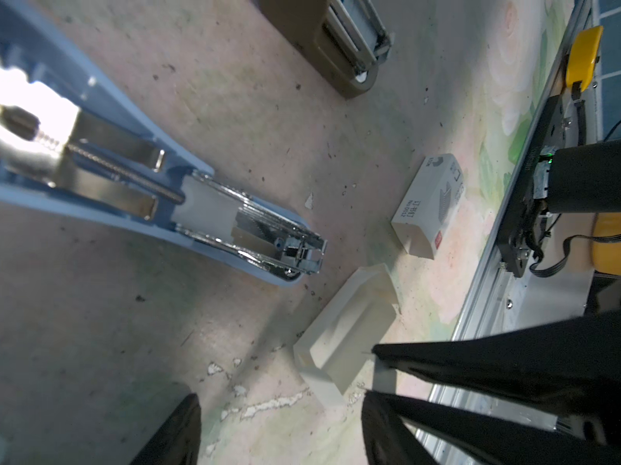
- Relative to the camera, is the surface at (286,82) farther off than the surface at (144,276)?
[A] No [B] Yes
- [B]
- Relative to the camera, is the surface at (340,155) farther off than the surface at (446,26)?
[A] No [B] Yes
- [A]
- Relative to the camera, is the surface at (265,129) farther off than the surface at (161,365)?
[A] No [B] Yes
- [B]
